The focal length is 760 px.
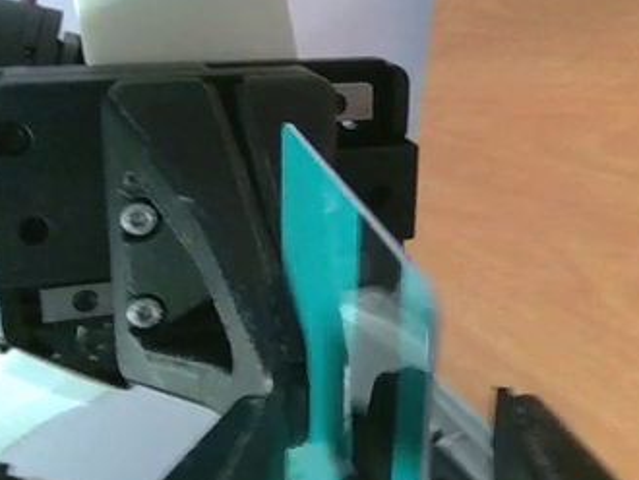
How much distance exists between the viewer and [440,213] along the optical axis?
710 mm

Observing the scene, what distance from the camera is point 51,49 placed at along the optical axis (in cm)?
23.2

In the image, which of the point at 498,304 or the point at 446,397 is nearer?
the point at 498,304

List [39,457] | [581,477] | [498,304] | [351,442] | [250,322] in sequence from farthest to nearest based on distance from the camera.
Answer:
[39,457] → [498,304] → [250,322] → [351,442] → [581,477]

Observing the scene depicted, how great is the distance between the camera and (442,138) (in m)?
0.716

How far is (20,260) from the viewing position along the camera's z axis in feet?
0.576

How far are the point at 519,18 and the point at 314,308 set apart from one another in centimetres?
53.9

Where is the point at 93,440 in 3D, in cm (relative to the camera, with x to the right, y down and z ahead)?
(-23.0, 20.5, 82.9)

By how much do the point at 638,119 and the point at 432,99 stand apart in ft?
1.024

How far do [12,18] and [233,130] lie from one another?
0.411 feet

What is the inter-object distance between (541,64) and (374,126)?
399 mm

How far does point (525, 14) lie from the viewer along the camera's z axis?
0.575m

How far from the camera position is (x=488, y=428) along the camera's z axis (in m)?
0.611

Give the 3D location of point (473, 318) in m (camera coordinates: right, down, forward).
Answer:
(0.130, 0.065, 0.642)

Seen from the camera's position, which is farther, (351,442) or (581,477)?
(351,442)

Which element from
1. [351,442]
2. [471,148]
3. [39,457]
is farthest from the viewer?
[39,457]

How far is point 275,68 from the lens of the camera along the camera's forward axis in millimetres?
168

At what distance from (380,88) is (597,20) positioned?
14.01 inches

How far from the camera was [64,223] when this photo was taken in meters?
0.173

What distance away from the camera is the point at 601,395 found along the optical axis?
47.5cm

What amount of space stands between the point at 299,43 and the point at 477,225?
289 millimetres

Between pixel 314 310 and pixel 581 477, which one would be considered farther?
pixel 314 310

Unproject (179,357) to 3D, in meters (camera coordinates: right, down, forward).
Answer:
(-0.026, 0.021, 0.147)
